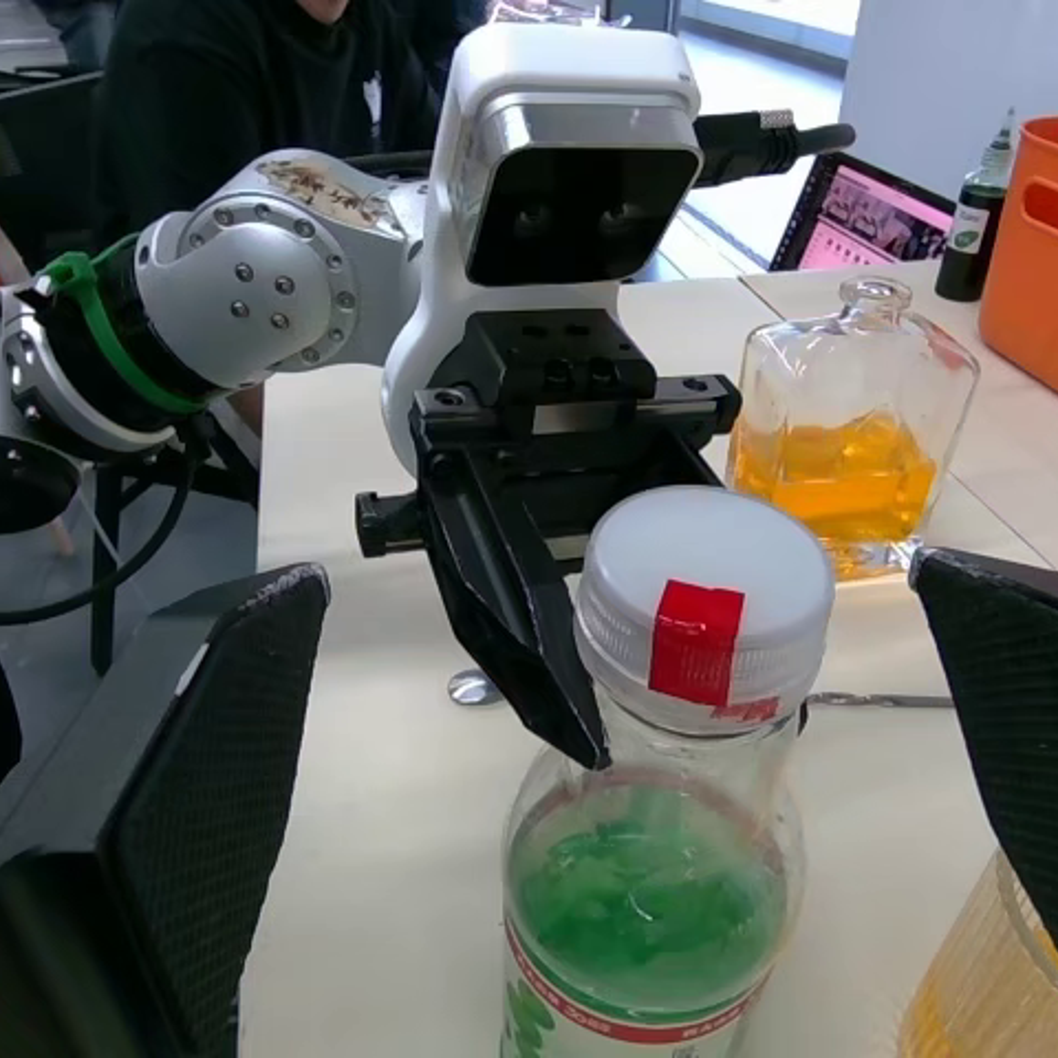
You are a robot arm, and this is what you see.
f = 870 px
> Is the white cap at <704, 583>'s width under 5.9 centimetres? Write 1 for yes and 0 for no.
1
